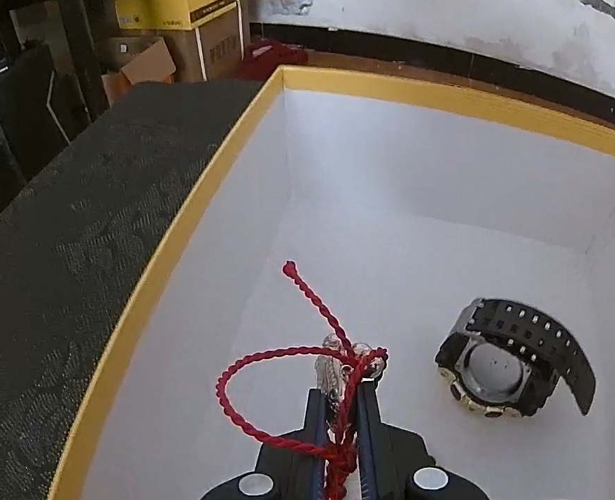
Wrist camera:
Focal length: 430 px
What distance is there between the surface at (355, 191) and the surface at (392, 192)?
Around 1.0 inches.
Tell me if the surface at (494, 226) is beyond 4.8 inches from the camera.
Yes
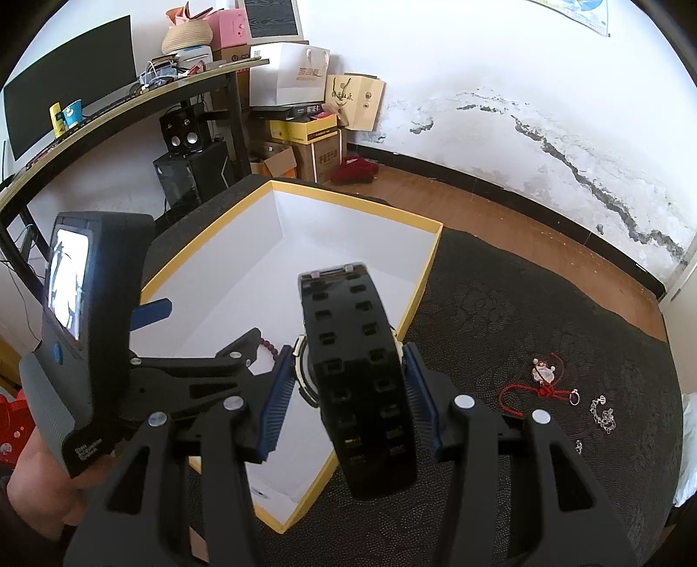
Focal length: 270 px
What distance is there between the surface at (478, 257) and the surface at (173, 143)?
Around 46.2 inches.
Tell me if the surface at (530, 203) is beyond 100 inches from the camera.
No
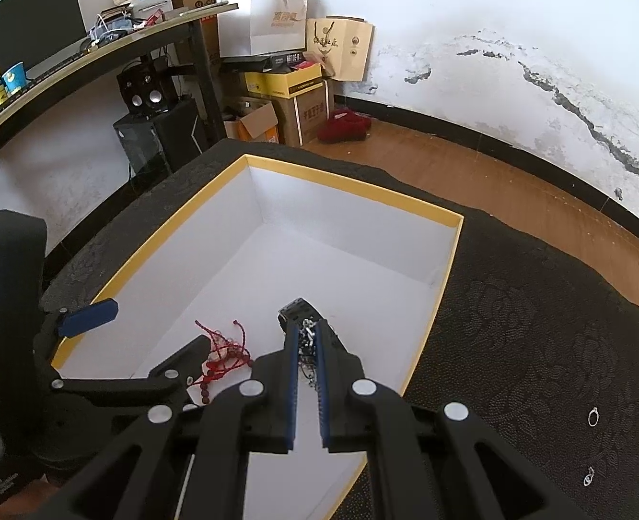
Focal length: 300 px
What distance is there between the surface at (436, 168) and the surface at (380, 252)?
Around 42.7 inches.
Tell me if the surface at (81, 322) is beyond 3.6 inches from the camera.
Yes
